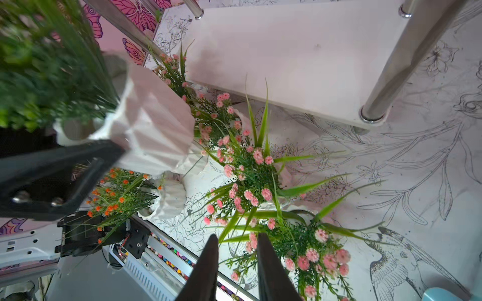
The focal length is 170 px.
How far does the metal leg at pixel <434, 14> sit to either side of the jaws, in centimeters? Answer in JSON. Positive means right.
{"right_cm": 12.9}

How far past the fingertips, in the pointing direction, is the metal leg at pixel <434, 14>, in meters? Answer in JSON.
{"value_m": 0.075}

